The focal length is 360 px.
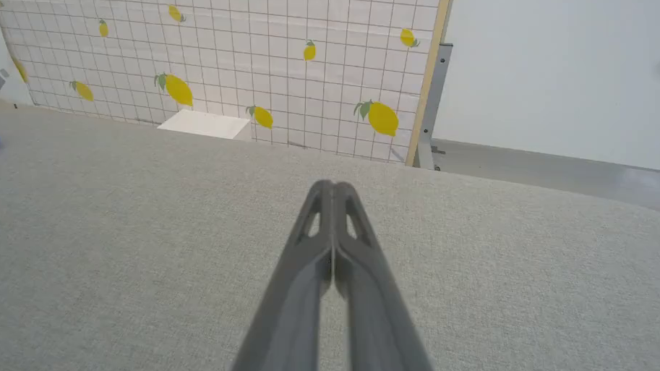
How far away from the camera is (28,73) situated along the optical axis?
105.6cm

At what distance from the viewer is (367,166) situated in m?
0.449

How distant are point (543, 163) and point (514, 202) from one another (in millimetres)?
829

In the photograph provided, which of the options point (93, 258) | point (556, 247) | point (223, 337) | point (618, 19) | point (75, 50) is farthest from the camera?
point (75, 50)

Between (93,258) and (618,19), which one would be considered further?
(618,19)

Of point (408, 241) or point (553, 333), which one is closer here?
point (553, 333)

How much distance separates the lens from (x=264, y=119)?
0.993 meters

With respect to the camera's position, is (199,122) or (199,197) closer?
(199,197)

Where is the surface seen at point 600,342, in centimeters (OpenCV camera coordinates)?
(19.7, 11.4, 26.7)

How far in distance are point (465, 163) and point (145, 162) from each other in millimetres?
977

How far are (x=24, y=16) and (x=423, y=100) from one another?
1154 mm

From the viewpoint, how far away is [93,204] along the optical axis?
0.340 m

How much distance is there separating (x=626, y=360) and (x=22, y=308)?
430mm

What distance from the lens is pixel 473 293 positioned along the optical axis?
11.46 inches

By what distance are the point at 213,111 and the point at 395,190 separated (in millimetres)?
759

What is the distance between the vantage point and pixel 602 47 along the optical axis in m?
0.891

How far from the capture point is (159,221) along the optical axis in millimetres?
329

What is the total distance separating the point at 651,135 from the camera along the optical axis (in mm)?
996

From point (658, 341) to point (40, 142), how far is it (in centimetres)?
65.6

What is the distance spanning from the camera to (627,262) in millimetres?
341

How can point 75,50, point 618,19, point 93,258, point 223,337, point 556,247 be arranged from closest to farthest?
point 223,337, point 93,258, point 556,247, point 618,19, point 75,50

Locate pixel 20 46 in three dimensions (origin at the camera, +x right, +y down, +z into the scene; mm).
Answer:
(-942, -420, 1004)

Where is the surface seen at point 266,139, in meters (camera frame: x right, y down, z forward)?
(-0.180, -0.131, 1.015)
